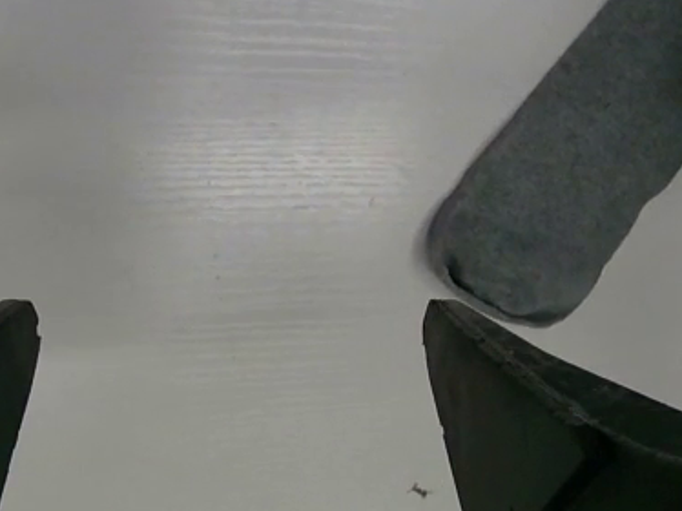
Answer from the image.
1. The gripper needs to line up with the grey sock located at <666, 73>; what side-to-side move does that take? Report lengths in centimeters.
Right by 16.5 cm
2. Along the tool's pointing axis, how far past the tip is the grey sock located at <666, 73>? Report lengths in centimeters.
13.8 cm
